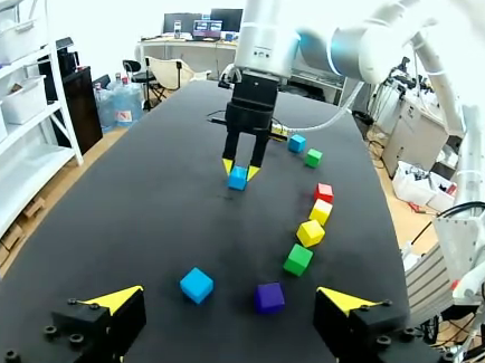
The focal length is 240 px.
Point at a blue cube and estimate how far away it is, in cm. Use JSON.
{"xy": [197, 284], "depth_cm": 28.1}
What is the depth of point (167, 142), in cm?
54.7
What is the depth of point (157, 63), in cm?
177.4
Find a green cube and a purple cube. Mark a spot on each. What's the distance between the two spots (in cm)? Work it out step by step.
Green cube: at (298, 260), depth ≈ 31.5 cm
Purple cube: at (268, 294), depth ≈ 27.7 cm
Gap in the image plane ≈ 5.9 cm
Depth gap = 31.5 - 27.7 = 3.8 cm
Total distance = √(gap in the image plane² + depth gap²) = √(5.9² + 3.8²) = 7.0 cm
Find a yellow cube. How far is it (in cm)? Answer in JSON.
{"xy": [311, 232], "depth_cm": 35.0}
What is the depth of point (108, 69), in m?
2.108
